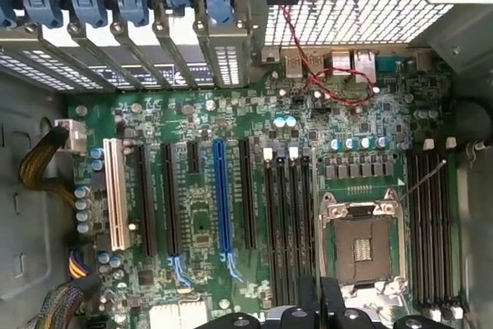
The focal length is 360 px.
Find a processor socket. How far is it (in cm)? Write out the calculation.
Location: (361, 248)
Endpoints: (320, 244), (404, 240)
Size in the image = √((404 − 320)² + (244 − 240)²) = 84 px
True size ≈ 7.7 cm
Depth = focal length × true size / size in the image = 360 × 7.7 / 84 = 33.0 cm
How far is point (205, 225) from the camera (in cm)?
29.8
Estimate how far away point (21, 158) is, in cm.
23.4
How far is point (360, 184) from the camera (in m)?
0.312
